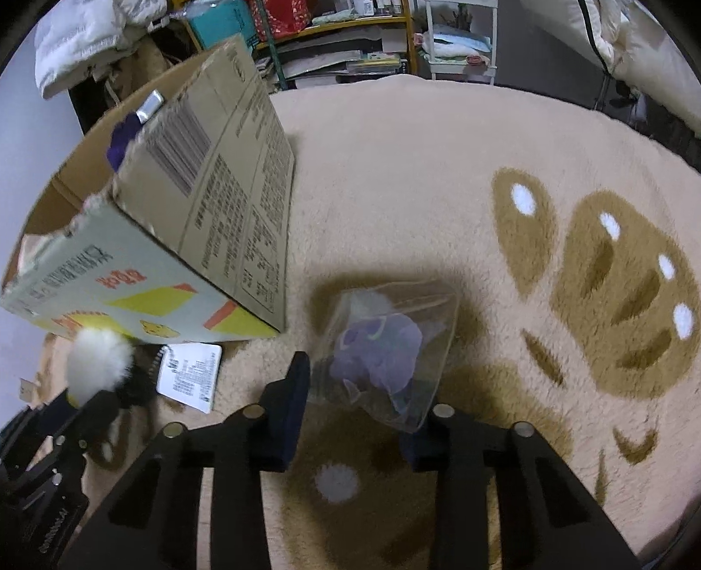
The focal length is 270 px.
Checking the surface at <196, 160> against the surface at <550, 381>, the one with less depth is the surface at <196, 160>.
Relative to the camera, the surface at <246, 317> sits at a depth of 0.11 m.
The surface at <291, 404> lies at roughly 0.08 m from the camera.
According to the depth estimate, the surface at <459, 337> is 0.12 m from the camera.
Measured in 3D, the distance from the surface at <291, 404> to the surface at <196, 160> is 0.09 m.
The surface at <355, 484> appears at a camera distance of 0.10 m.
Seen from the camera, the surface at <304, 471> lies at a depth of 0.11 m.
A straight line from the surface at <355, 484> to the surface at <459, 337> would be 0.09 m long.
